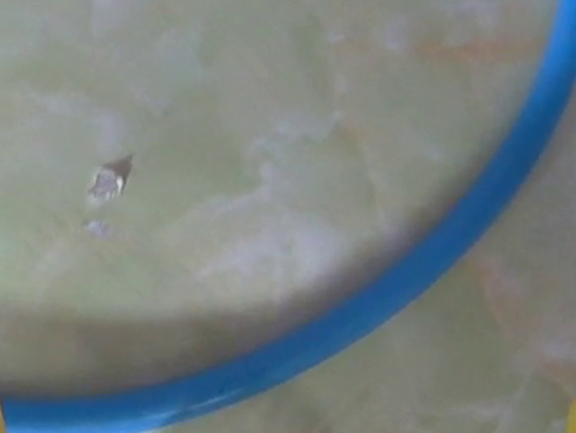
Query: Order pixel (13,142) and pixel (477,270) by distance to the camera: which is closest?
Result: pixel (13,142)
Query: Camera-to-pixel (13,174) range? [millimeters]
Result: about 138 mm
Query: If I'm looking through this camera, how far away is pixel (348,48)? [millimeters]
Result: about 147 mm
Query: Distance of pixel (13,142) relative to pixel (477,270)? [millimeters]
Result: about 103 mm
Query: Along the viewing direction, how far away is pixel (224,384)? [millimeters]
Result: about 146 mm
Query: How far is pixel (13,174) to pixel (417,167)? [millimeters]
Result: about 85 mm
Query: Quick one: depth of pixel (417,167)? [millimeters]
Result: about 153 mm
